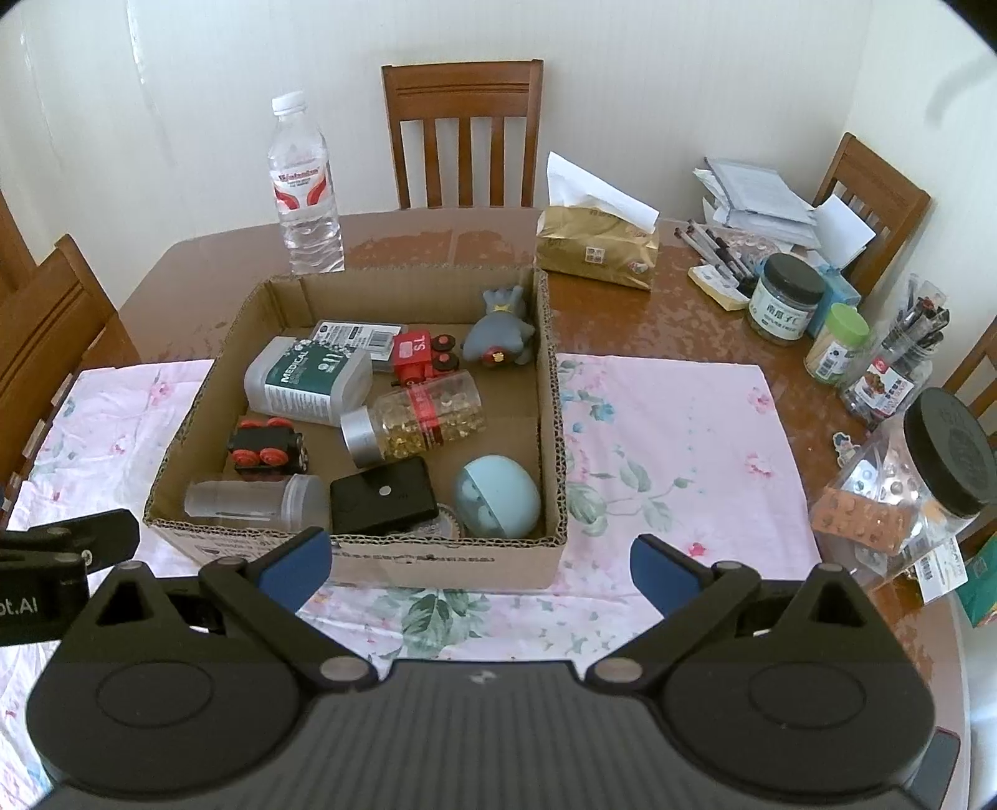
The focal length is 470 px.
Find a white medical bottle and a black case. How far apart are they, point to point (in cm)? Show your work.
White medical bottle: pixel (306, 379), depth ≈ 31.1 cm
Black case: pixel (382, 500), depth ≈ 28.5 cm
Gap in the image plane ≈ 10.1 cm
Depth gap = 31.1 − 28.5 = 2.6 cm
Straight-line distance = √(gap in the image plane² + depth gap²) = √(10.1² + 2.6²) = 10.4 cm
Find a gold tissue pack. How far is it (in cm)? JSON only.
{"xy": [594, 248], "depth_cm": 44.8}
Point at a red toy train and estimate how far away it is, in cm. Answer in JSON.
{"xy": [420, 355], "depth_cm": 35.1}
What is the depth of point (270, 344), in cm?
33.7
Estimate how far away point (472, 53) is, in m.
0.866
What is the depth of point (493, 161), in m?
1.042
